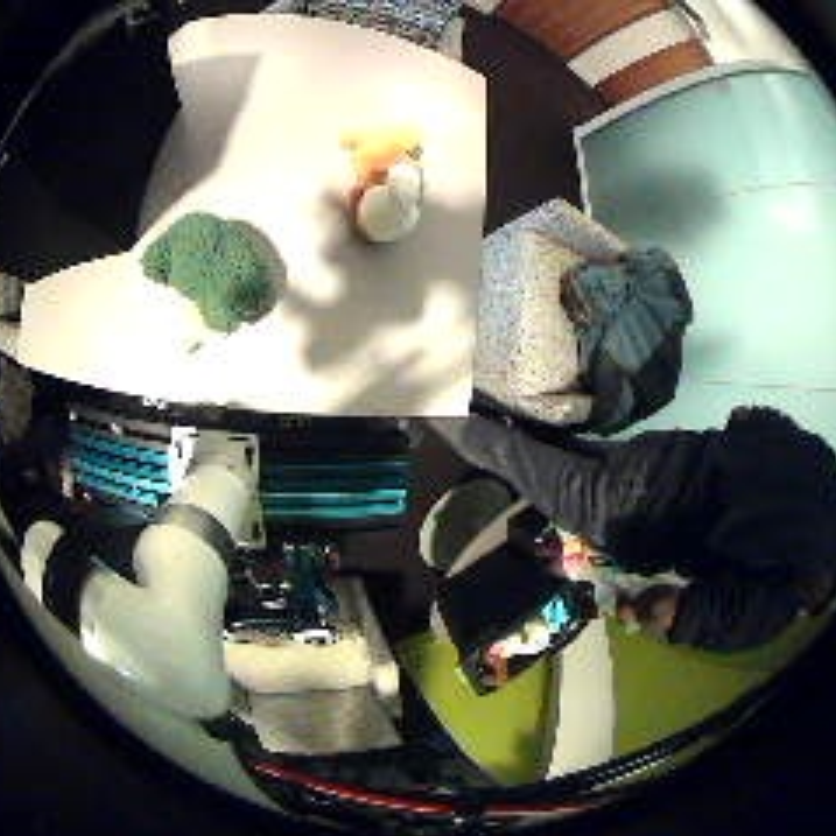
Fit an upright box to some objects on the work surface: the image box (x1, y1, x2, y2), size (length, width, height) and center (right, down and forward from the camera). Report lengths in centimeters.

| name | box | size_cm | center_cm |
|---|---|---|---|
| orange and white toy | [343, 126, 423, 241] | [15.5, 9.3, 9.7] | [-4.7, -28.1, 24.3] |

